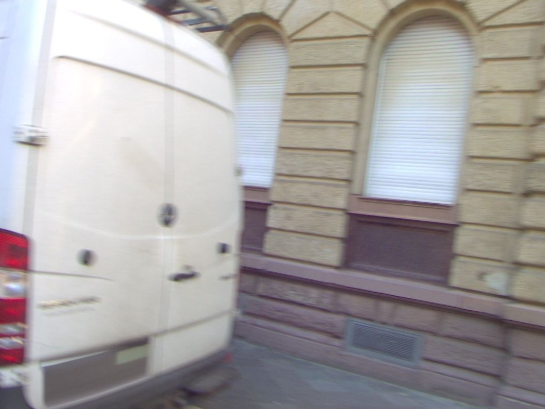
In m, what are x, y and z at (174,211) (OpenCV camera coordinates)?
(-0.56, 0.04, 2.93)

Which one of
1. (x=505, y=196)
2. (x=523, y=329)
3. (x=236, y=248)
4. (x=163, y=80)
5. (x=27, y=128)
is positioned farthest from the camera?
(x=505, y=196)

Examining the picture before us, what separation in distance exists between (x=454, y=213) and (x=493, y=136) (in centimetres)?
78

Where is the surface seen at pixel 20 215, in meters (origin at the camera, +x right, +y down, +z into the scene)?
(-1.10, 0.05, 2.20)

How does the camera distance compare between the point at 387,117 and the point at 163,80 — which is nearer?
the point at 163,80

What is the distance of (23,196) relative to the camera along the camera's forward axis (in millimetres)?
2213

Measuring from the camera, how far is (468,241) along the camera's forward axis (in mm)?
4961

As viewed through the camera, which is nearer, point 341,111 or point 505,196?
point 505,196

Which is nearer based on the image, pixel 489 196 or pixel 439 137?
pixel 489 196

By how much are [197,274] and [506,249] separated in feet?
10.1

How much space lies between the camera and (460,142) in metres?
5.40

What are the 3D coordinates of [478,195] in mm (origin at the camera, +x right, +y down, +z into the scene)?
(1968, -73, 4968)

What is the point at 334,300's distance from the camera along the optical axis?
5.54 meters

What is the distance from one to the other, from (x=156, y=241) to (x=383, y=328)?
10.5 ft

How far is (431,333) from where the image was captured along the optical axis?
501 cm

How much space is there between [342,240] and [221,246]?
2560 mm

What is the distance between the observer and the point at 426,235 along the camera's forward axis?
532cm

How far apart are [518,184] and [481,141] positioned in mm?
516

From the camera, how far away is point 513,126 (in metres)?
4.91

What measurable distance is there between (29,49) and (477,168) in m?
4.07

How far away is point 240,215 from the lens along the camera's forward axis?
3.67 m

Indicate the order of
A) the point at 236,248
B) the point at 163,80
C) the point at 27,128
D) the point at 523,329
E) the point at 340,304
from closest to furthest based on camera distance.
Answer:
1. the point at 27,128
2. the point at 163,80
3. the point at 236,248
4. the point at 523,329
5. the point at 340,304

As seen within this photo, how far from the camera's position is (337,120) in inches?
226
